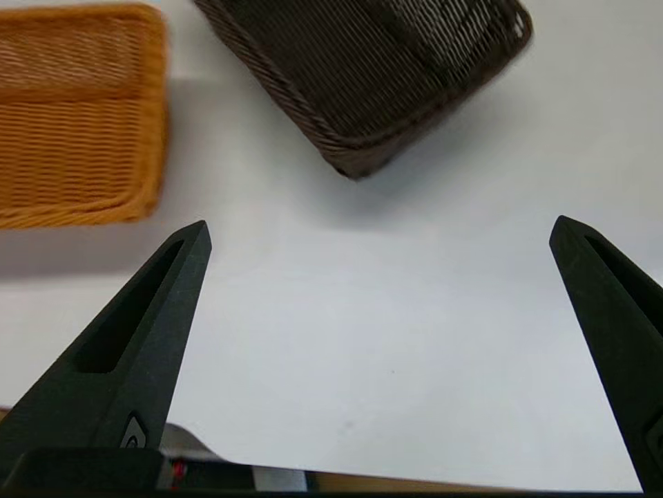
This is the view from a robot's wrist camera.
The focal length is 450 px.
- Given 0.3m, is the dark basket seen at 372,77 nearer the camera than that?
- No
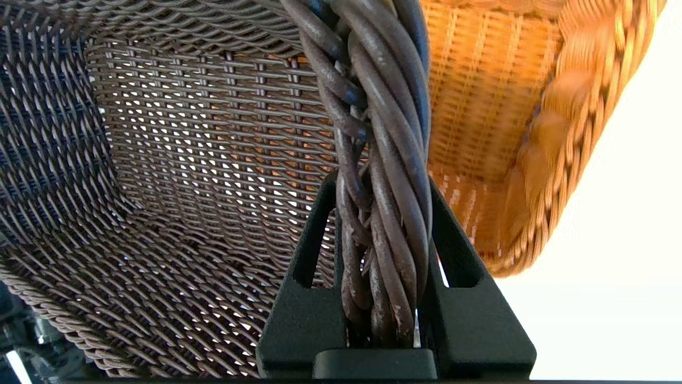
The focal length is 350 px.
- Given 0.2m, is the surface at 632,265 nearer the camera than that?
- No
